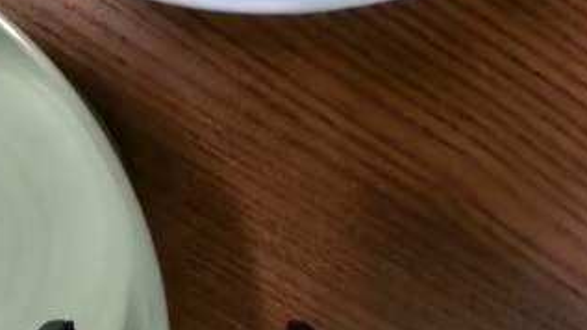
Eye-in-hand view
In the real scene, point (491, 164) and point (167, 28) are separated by 7.0 cm, point to point.
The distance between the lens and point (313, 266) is 13.0 cm.
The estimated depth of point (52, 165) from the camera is 12.0 cm.
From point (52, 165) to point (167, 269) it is 3.3 cm.
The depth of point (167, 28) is 11.8 cm.
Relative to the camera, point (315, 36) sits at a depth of 12.1 cm.
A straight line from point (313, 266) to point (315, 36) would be 4.8 cm long.
